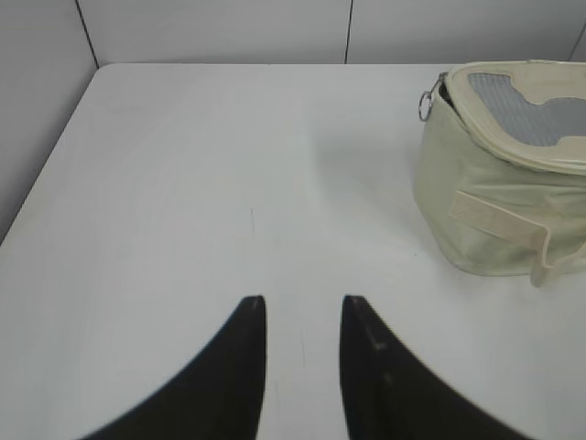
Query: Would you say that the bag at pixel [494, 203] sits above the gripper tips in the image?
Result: yes
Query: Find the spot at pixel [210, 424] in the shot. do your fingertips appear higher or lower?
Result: higher
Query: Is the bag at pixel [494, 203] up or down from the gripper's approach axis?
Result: down
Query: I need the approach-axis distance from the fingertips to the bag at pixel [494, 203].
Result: 8.5 in
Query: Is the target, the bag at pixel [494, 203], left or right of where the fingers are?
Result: right
